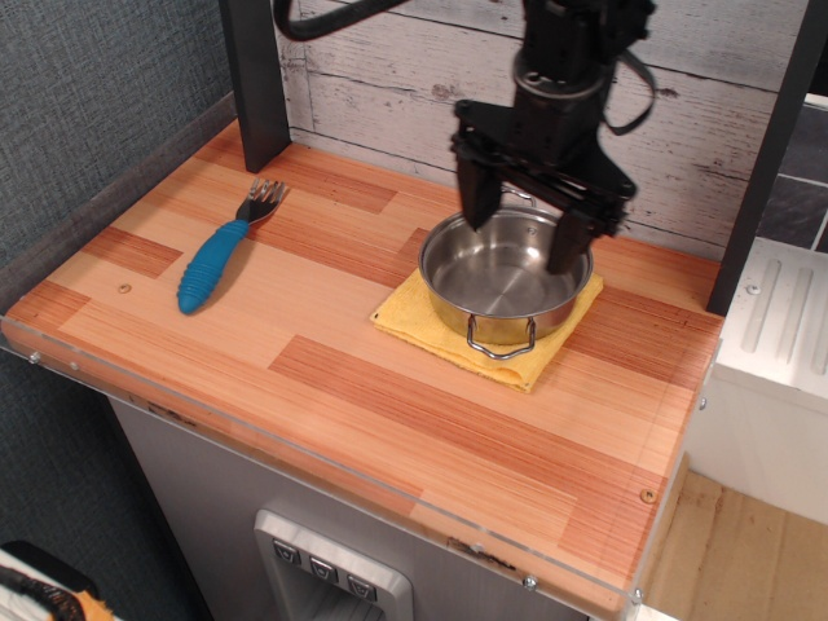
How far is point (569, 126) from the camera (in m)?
0.358
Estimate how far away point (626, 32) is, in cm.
32.8
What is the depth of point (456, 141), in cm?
41.2
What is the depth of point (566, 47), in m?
0.324
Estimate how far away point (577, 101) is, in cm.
34.9
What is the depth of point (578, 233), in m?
0.382
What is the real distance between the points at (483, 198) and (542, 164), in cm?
5.9
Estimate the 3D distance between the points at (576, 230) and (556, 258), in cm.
2.6
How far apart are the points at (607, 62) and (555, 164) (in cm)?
5.6
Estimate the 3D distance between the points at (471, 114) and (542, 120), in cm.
4.9
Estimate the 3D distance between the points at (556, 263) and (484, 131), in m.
0.078
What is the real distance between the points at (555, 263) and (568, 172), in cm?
5.6
